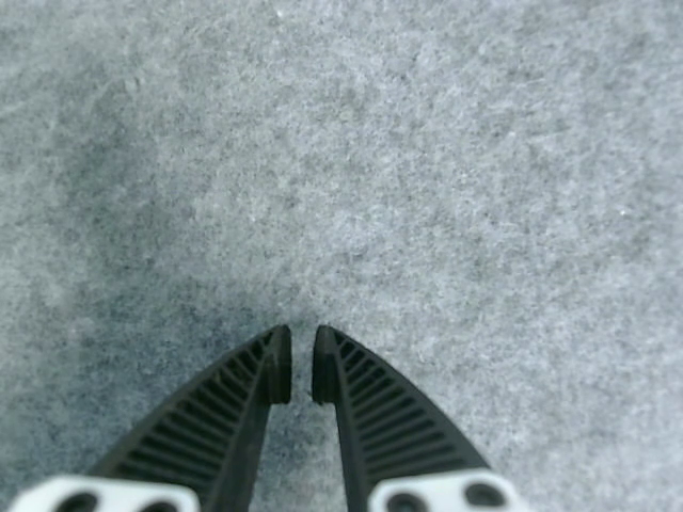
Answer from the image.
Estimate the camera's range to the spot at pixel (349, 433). about 8.9 cm
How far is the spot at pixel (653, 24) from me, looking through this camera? about 14.7 cm
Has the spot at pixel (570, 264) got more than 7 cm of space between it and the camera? yes
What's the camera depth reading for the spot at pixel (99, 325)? about 15.7 cm
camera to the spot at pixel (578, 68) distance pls about 14.8 cm
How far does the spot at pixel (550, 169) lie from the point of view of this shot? about 14.6 cm
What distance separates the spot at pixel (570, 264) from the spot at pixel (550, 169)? about 2.9 cm
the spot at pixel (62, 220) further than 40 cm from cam no
